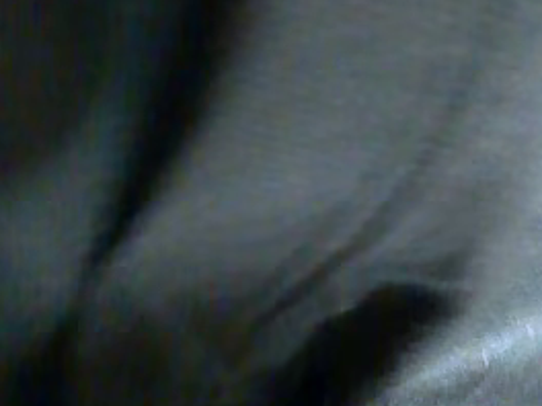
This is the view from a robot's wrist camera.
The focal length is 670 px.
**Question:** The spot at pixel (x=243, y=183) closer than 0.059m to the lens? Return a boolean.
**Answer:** false

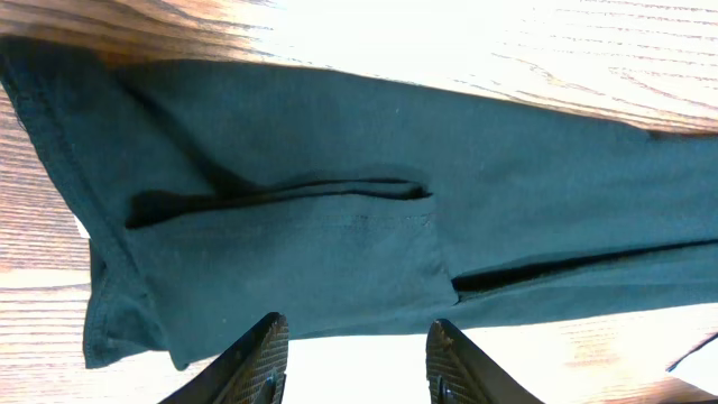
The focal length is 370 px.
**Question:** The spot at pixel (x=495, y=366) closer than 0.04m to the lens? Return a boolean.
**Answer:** false

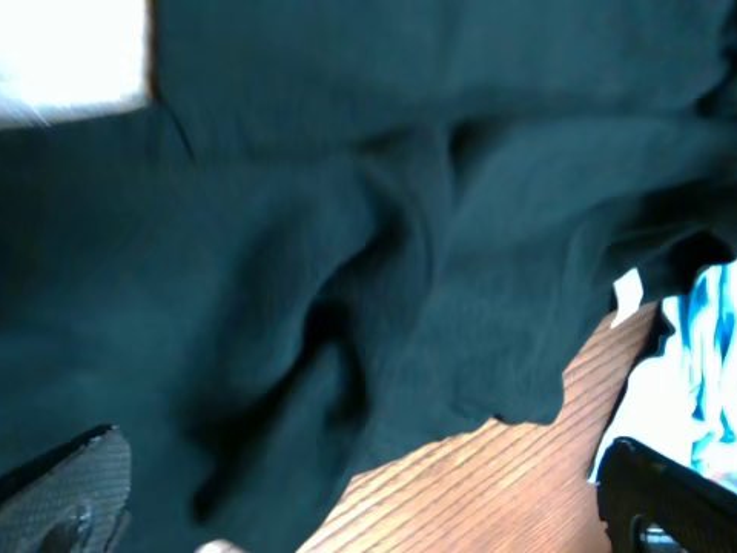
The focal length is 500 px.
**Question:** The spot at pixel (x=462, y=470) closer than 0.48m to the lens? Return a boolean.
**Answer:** true

